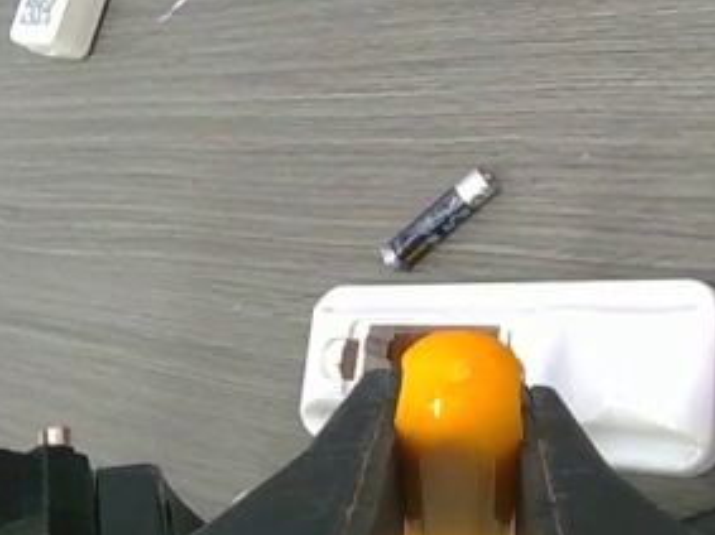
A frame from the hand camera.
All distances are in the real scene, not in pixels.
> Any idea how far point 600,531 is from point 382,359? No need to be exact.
0.22 meters
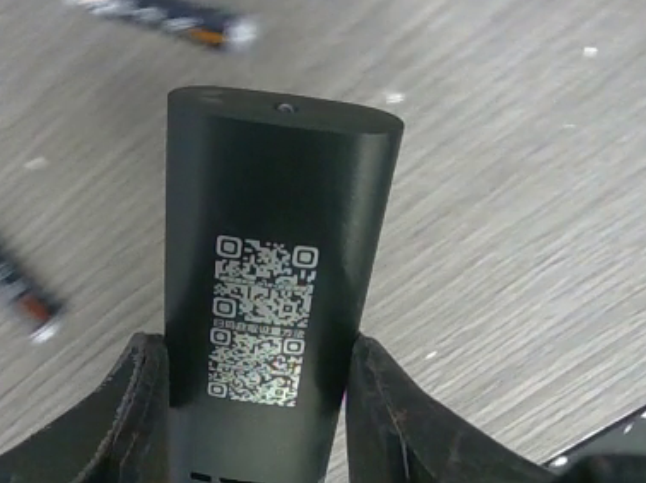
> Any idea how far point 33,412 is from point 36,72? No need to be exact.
0.10 meters
